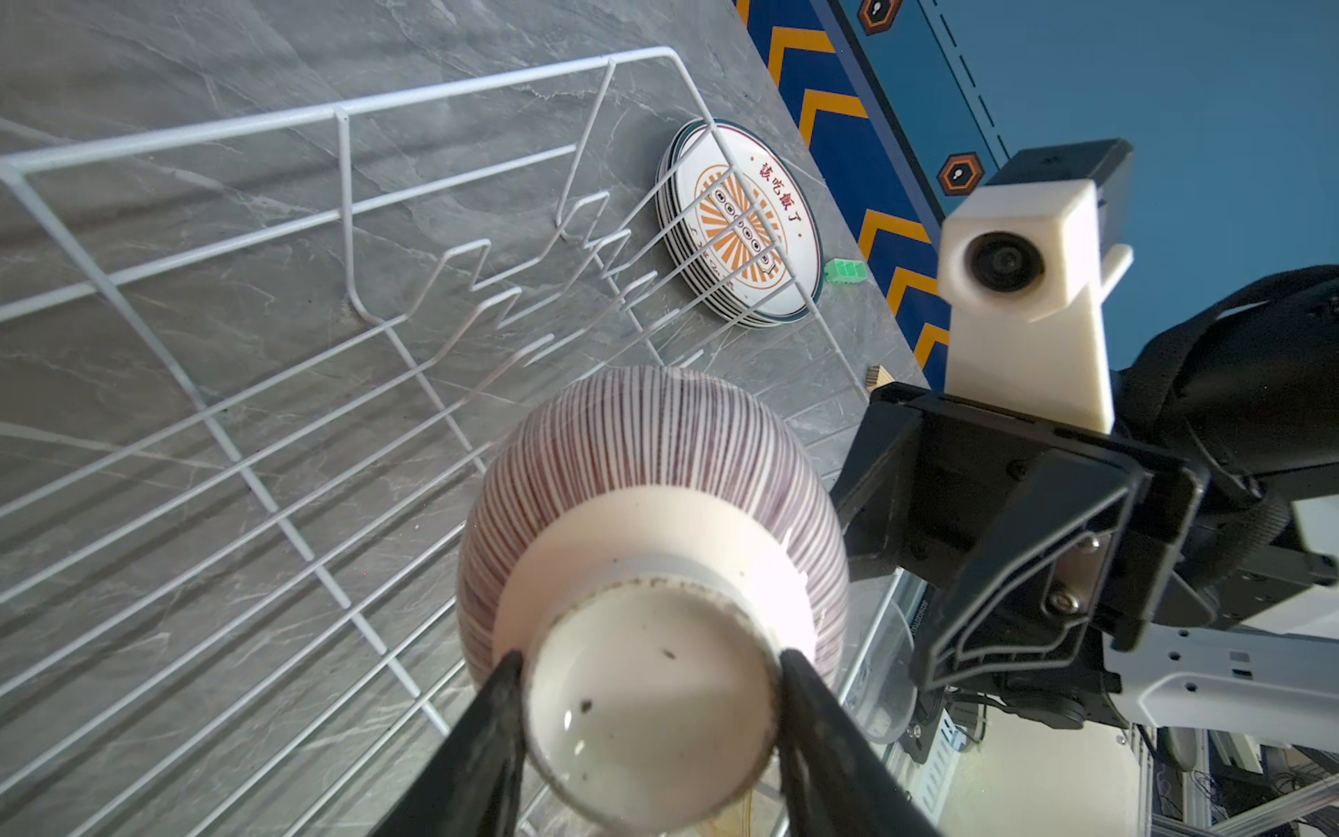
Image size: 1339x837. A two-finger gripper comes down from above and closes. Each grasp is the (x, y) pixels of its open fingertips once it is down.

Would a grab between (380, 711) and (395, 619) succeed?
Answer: Yes

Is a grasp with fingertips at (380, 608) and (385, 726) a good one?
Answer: Yes

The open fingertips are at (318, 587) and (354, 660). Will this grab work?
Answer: No

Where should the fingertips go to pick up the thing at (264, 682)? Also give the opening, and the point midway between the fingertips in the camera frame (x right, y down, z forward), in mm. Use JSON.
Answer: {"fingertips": [[323, 603], [349, 644]], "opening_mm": 22, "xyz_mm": [-150, 95, 223]}

